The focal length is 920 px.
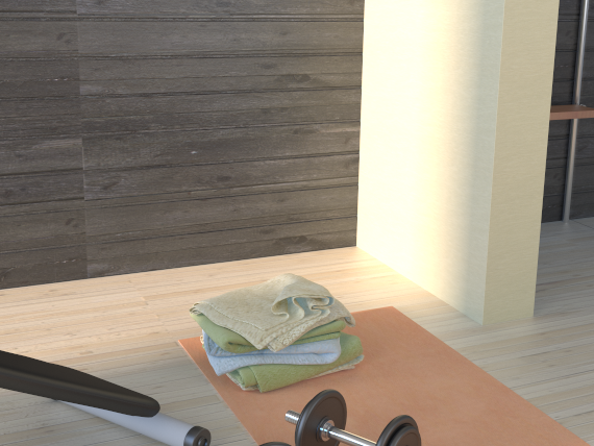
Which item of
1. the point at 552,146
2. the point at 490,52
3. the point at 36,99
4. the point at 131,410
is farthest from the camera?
the point at 552,146

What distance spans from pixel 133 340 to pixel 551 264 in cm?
162

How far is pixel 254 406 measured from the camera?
2357 mm

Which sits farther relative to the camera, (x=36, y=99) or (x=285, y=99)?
(x=285, y=99)

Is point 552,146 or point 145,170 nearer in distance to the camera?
point 145,170

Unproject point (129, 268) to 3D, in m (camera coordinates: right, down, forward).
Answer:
(-0.58, 0.16, 3.31)

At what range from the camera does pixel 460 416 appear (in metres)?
2.31

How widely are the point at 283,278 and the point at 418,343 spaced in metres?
0.44

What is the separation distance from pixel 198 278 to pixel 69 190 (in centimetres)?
53

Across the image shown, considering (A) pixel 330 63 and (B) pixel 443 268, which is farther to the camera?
(A) pixel 330 63

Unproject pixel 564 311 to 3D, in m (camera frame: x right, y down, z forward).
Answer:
(0.88, 0.29, 3.00)

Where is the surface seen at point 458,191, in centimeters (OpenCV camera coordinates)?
(52, -10, 293)

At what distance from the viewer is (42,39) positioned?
9.81 ft

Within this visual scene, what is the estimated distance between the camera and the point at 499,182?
9.07ft

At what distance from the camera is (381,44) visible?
330 cm

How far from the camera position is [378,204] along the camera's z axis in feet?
11.3

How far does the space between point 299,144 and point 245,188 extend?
0.26 metres

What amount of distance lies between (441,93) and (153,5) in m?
1.00

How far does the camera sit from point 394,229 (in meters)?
3.35

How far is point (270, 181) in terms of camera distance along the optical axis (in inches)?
135

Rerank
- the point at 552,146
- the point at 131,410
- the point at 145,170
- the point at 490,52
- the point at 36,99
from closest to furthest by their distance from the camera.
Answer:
the point at 131,410 → the point at 490,52 → the point at 36,99 → the point at 145,170 → the point at 552,146

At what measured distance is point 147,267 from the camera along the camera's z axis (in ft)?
10.9

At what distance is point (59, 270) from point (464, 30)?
157 cm
